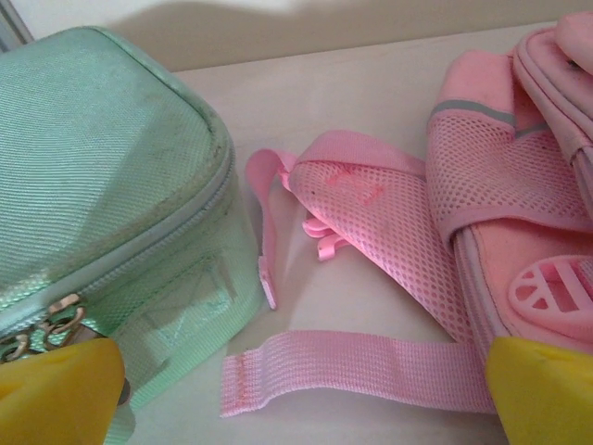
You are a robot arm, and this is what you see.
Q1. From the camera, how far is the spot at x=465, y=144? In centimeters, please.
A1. about 19.2 centimeters

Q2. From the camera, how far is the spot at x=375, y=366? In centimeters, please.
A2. about 15.6 centimeters

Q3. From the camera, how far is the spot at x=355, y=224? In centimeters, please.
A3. about 19.0 centimeters

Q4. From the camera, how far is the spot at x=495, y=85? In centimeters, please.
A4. about 22.0 centimeters

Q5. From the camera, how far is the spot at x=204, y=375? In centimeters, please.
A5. about 16.7 centimeters

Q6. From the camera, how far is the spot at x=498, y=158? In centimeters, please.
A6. about 18.5 centimeters

